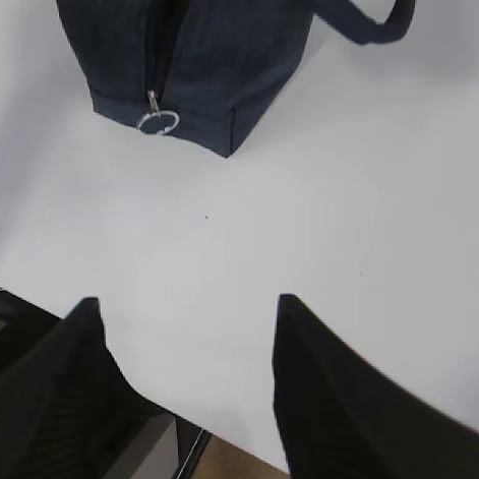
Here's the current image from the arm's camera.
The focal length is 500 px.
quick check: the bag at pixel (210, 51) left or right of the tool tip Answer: right
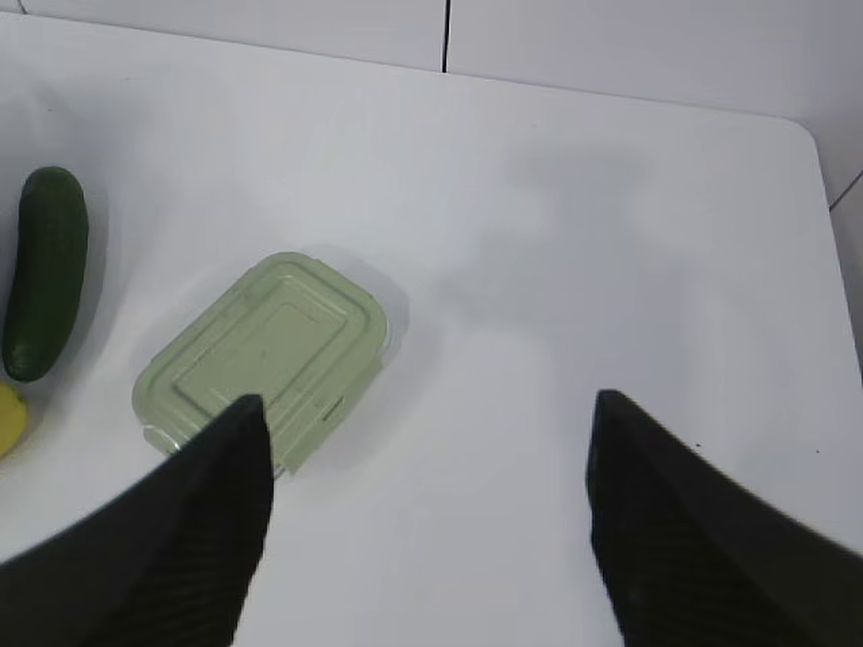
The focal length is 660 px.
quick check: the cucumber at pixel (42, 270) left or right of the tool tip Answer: left
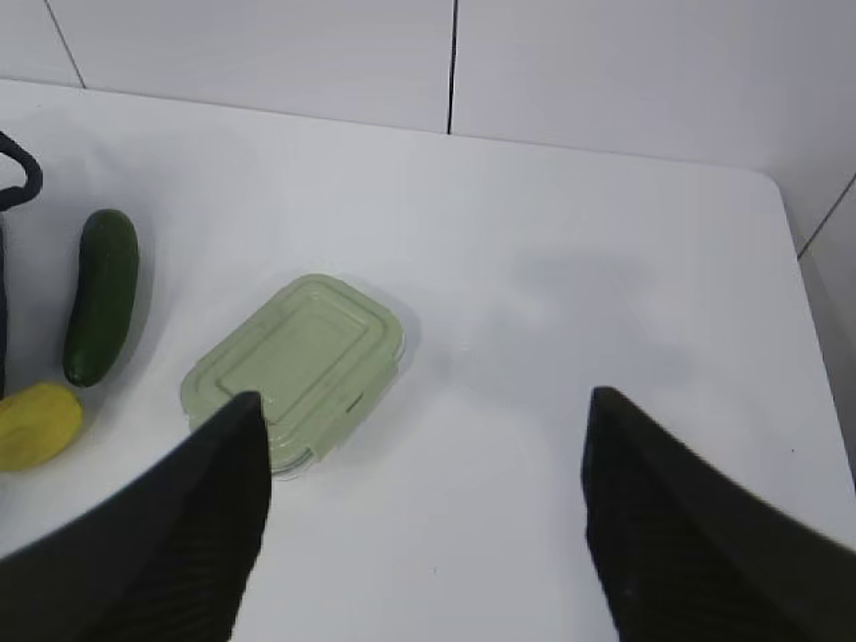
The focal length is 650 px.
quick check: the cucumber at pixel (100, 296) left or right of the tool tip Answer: left
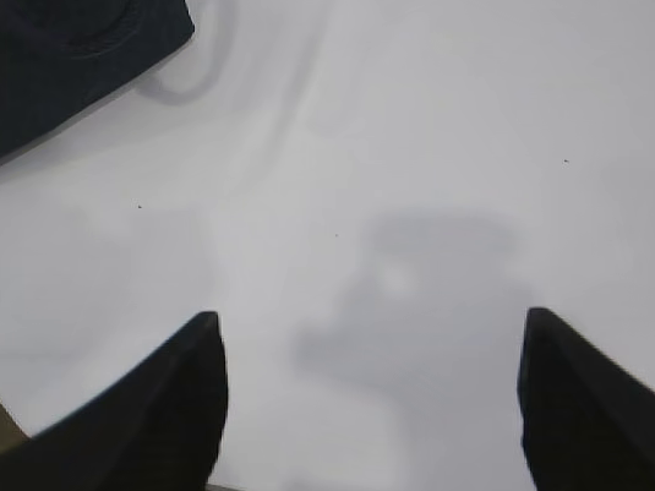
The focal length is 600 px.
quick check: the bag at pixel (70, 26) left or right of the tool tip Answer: left
